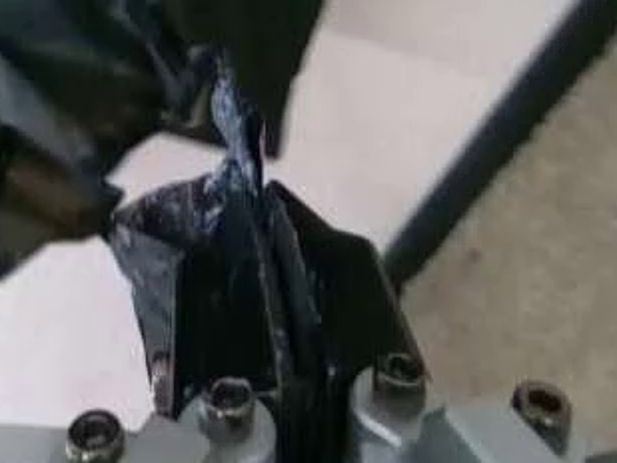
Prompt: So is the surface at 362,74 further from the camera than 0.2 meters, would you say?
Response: yes

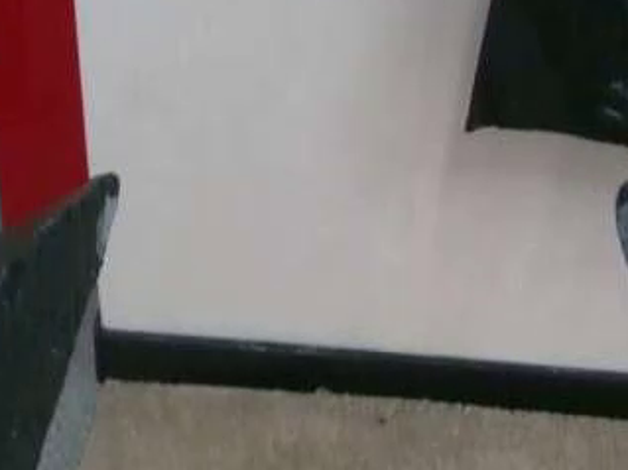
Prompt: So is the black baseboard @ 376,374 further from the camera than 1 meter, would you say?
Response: no

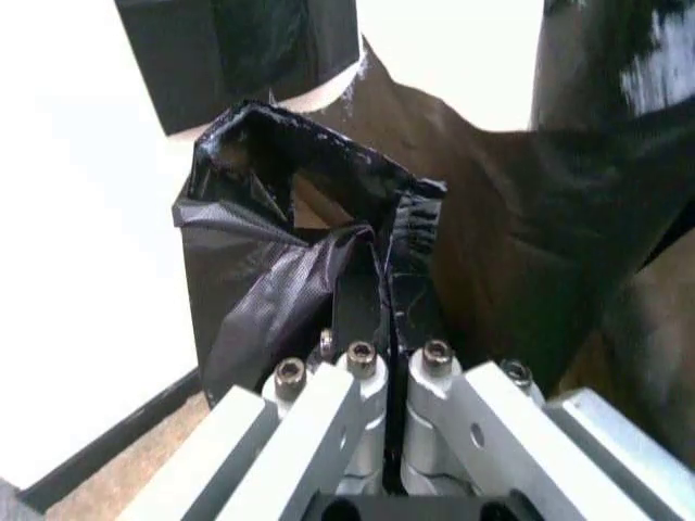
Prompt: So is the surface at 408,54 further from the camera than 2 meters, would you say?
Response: no

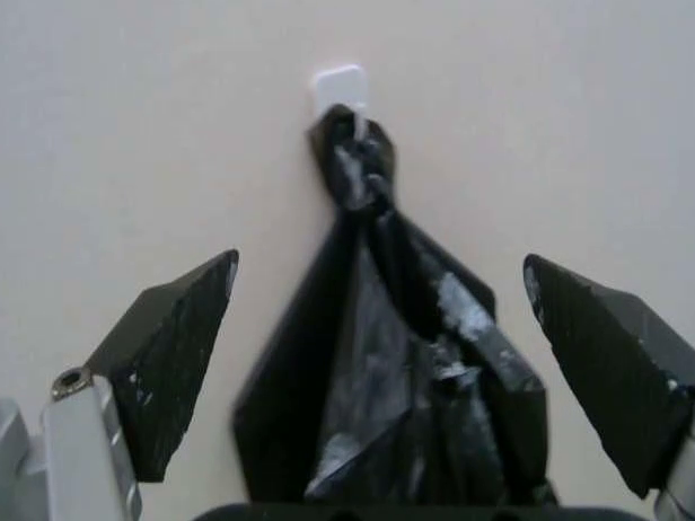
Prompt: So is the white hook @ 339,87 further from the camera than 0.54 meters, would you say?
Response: no

